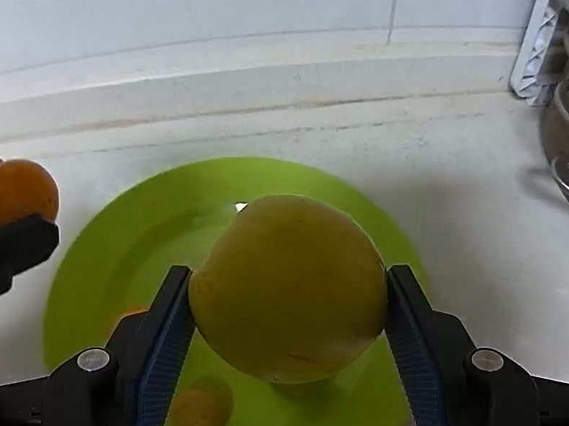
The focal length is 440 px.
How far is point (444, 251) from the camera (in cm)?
27.4
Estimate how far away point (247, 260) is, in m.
0.098
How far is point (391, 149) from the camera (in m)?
0.340
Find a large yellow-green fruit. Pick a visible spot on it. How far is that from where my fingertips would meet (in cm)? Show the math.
Where the fingertips would meet: pixel (293, 276), depth ≈ 12.9 cm
Large yellow-green fruit: pixel (288, 291), depth ≈ 9.4 cm
Forward = object depth − fingertip depth = 9.4 − 12.9 = -3.5 cm
Right of the fingertips ≈ -0.1 cm
Down from the fingertips ≈ -0.6 cm
Distance = √(forward² + right² + down²) = √((-3.5)² + (-0.1)² + (-0.6)²) = 3.6 cm
